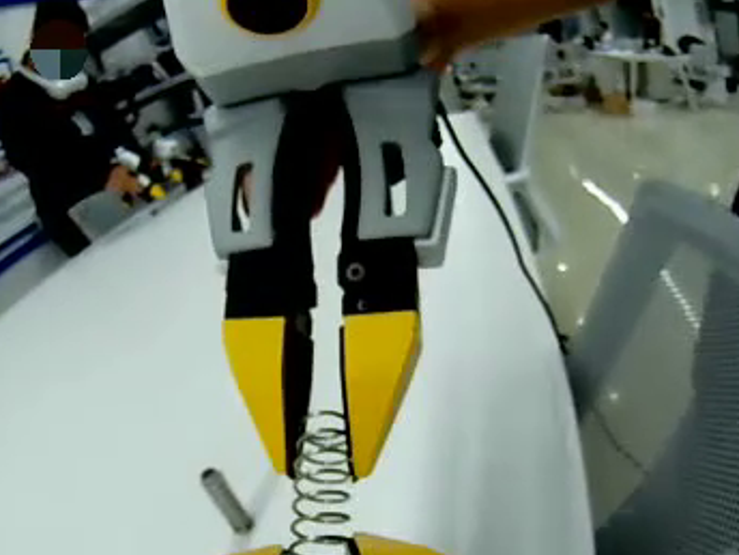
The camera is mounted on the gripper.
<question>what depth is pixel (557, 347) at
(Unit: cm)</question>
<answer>37.2 cm</answer>
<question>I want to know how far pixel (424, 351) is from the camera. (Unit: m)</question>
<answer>0.408 m</answer>
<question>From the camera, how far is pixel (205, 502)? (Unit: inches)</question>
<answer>11.6 in</answer>
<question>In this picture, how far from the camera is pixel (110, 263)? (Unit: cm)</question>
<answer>96.0 cm</answer>
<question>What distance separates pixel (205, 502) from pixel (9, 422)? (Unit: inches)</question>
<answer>15.1 in</answer>
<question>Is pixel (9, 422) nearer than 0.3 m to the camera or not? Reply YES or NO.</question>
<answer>NO</answer>
